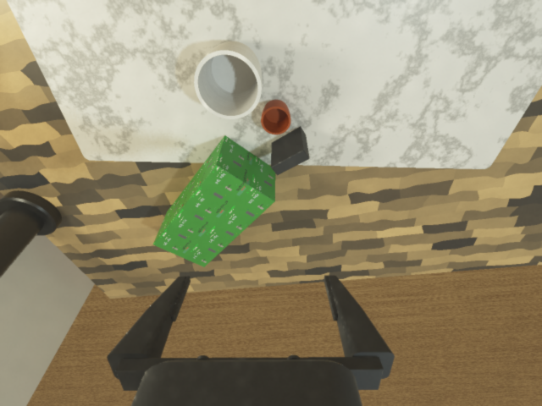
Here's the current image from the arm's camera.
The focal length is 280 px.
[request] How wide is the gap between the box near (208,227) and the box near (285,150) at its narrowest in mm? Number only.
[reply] 27
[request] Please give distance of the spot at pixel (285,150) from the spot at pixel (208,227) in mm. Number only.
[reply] 153
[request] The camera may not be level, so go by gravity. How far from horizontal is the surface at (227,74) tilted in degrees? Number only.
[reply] 0
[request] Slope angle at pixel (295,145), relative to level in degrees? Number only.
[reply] 90
